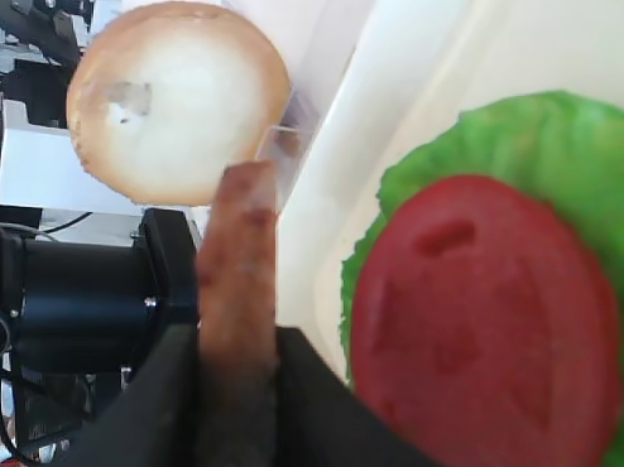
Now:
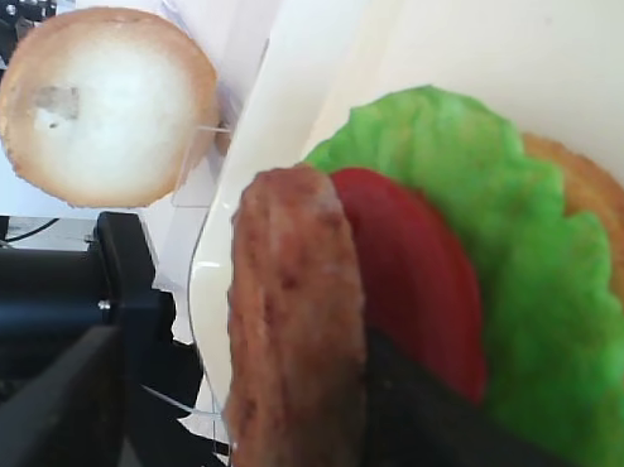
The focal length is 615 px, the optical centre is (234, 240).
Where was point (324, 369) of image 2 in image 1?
moved
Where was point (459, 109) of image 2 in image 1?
[598, 116]
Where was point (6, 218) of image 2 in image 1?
[40, 210]
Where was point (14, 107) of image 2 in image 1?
[87, 102]
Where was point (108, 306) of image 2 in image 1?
[154, 303]
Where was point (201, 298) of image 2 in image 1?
hidden
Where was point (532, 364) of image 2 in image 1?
out of view
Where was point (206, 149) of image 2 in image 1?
[269, 149]
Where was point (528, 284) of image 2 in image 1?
out of view
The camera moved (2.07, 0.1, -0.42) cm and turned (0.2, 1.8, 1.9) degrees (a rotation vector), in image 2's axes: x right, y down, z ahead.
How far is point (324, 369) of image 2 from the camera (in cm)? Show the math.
Same point in image 1: it moved, so can't triangulate
Estimated depth: about 11.0 cm
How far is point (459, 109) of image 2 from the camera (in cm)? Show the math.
Same point in image 1: (598, 116)
Lens distortion: small
Without the rotation = (598, 116) rotated by (-0.2, -1.8, -1.9) degrees = (568, 109)
Disparity in x = 568 - 459 = 109 px
Pixels from centre = 568 - 234 = 334 px
Depth = (focal length * move right - pixels from centre * move ahead) / disparity = (615 * 2.07 - 334 * (-0.42)) / 109 = (1273.05 - (-140.28)) / 109 = 1413.33 / 109 = 13.0 cm
